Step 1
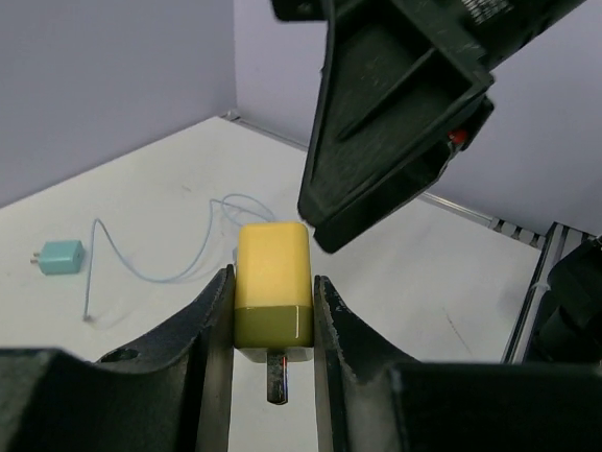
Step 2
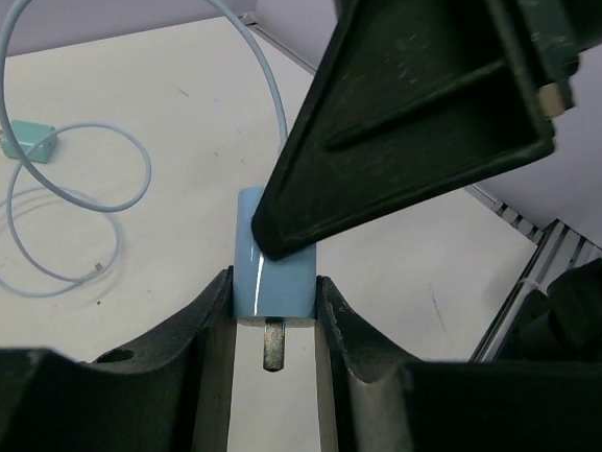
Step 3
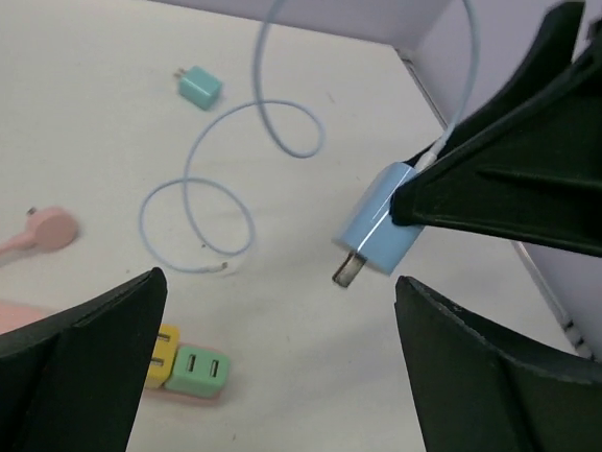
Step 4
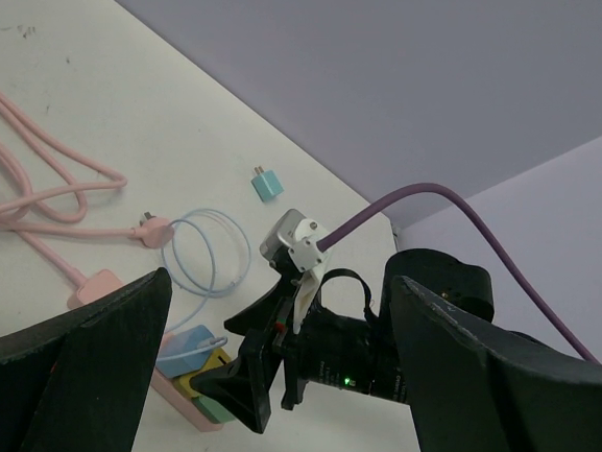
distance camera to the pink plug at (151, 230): 45.4 cm.
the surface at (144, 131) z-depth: 54.5 cm.
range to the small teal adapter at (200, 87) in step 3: 51.2 cm.
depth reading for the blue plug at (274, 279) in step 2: 12.6 cm.
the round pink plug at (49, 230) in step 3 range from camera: 34.7 cm.
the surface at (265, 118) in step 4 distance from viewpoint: 80.2 cm.
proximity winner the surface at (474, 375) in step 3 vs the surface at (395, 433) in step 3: The surface at (474, 375) in step 3.
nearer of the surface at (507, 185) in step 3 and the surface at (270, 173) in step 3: The surface at (507, 185) in step 3.
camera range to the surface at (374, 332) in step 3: 47.2 cm.
